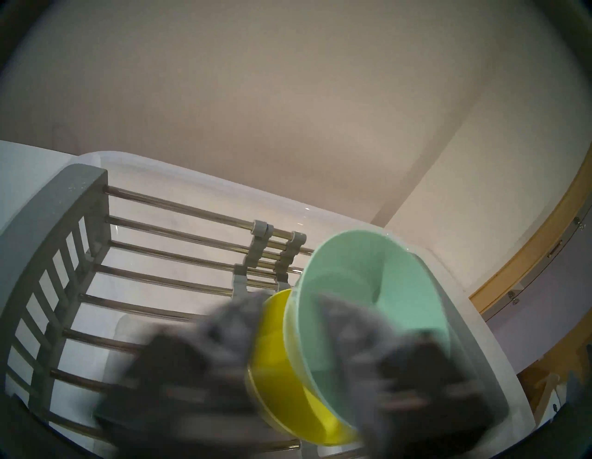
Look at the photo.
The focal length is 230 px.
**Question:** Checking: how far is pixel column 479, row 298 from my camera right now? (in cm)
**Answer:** Approximately 100.1 cm.

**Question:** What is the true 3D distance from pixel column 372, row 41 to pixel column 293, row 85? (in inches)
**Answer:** Approximately 12.5 in.

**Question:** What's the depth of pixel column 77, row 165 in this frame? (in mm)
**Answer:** Approximately 152 mm.

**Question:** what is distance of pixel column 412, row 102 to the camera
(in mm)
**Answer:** Approximately 853 mm.

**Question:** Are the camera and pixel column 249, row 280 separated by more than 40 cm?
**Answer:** No.

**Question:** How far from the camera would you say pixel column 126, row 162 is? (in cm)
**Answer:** Approximately 18.7 cm.

